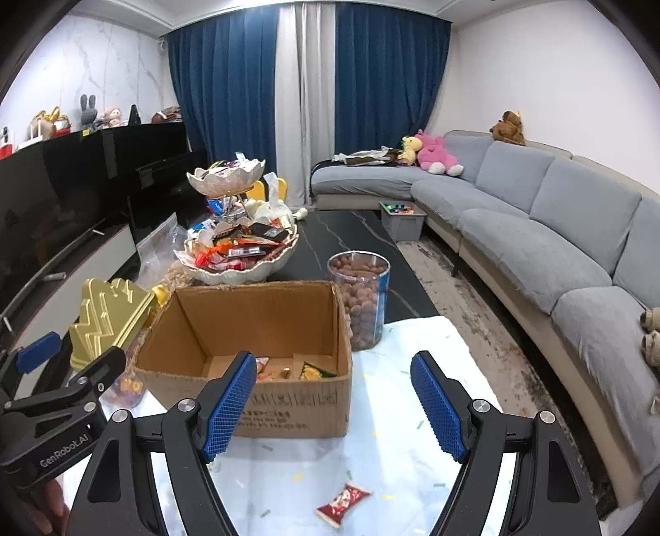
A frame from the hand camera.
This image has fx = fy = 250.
Looking through the camera, the spot at pixel (509, 194) is about 134 cm away.
Taking depth into account, the spot at pixel (317, 129) and the spot at pixel (526, 151) are 190 cm apart.
distance from the spot at pixel (454, 451) to the spot at pixel (321, 186) is roughly 187 cm
The depth at the spot at pixel (245, 107) is 191 cm.
The distance from the camera to the spot at pixel (321, 186) exceeds that to the spot at pixel (454, 451) by 170 cm.
The spot at pixel (317, 129) is farther from the camera than the spot at pixel (526, 151) by 100 cm.
